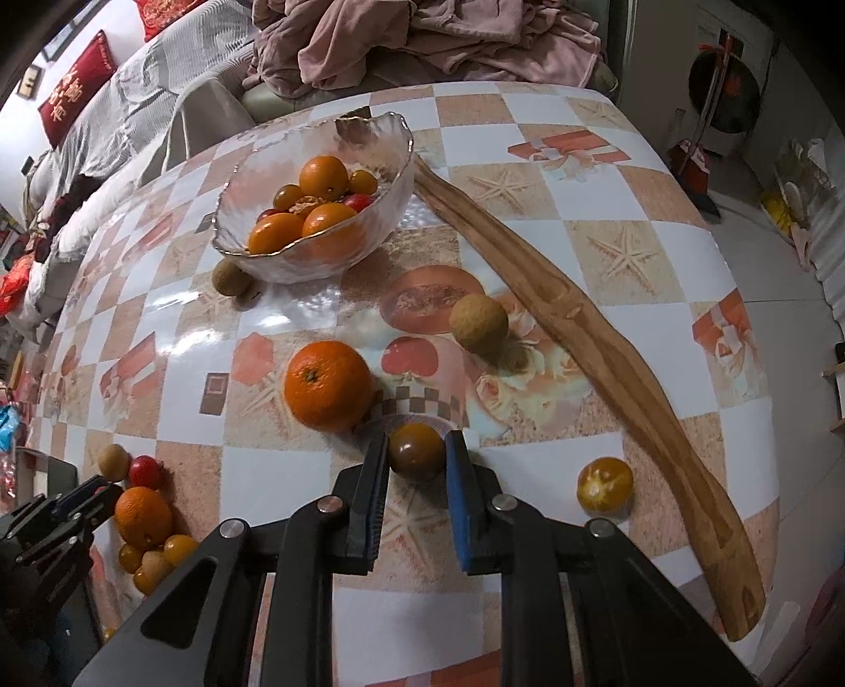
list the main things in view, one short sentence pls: There's a clear bowl of fruit, loose oranges, small tomatoes, brown round things, a long wooden stick, a checked tablecloth, red cushions and the gripper.
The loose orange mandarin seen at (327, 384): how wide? About 3.8 cm, judging by the image.
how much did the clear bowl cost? Can't tell from the photo.
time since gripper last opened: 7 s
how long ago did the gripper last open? 7 s ago
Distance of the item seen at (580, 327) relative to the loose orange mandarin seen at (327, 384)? My estimate is 11.1 cm.
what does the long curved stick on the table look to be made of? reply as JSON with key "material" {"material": "wood"}
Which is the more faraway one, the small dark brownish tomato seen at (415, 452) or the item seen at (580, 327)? The item seen at (580, 327) is further away.
